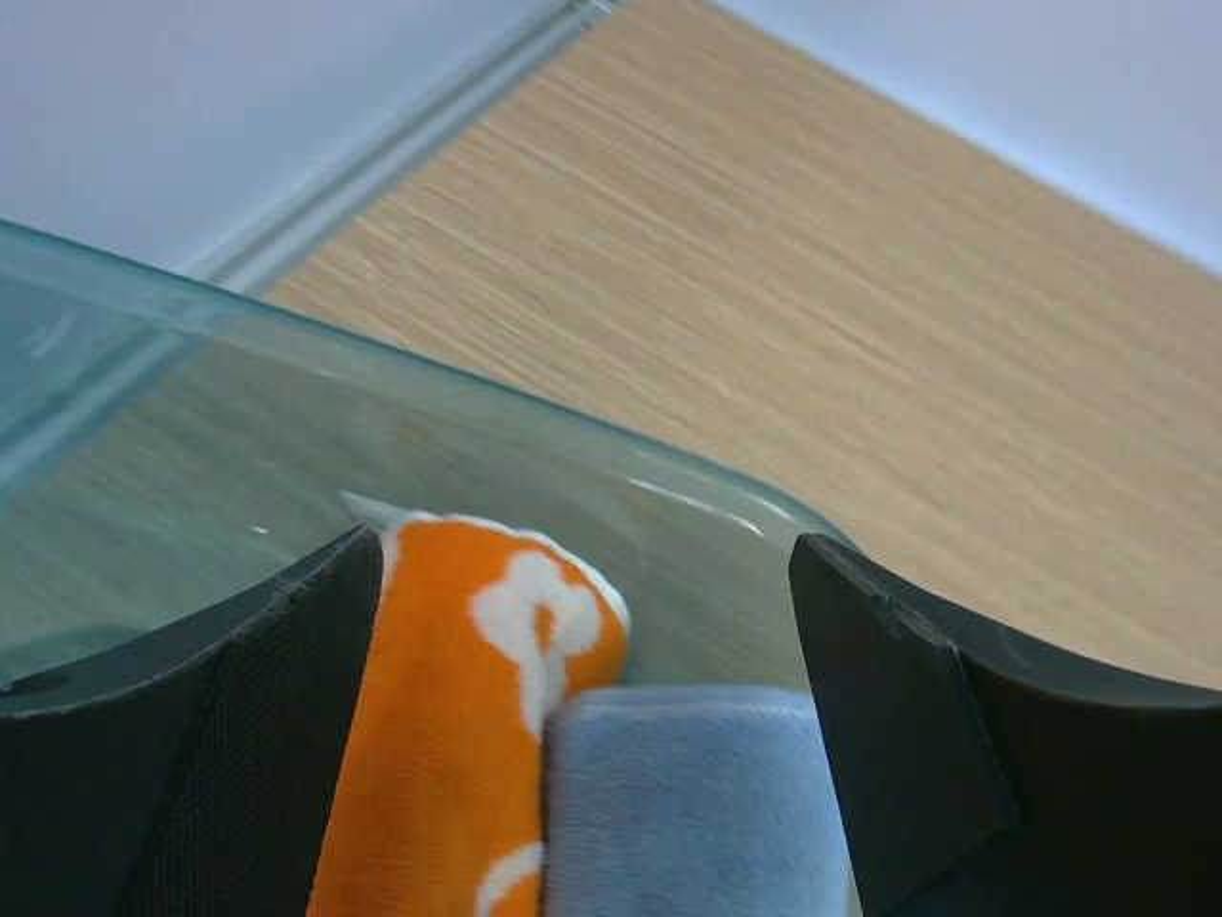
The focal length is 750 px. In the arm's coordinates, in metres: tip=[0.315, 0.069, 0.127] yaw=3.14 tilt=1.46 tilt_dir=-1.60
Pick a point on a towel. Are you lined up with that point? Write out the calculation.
Towel: at (493, 625)
Going straight down, the gripper lands at: (557, 647)
Error right in the image ≈ -0.018 m
Error up in the image ≈ 0.001 m
Image right, in the arm's axes = (cos(yaw), sin(yaw)) = (cos(3.14), sin(3.14)) = (-1.000, 0.002)
Image up, in the arm's axes = (-sin(yaw), cos(yaw)) = (-0.002, -1.000)
Move = error right × image right + error up × image up = -0.018 × (-1.000, 0.002) + 0.001 × (-0.002, -1.000) = (0.018, -0.001) m
New position = tip + move = (0.315, 0.069) + (0.018, -0.001) = (0.333, 0.068) m
Distance to move = √(0.018² + (-0.001)²) = 0.018 m
Lined up (within 0.02 m)? 0.018 < 0.02, so yes
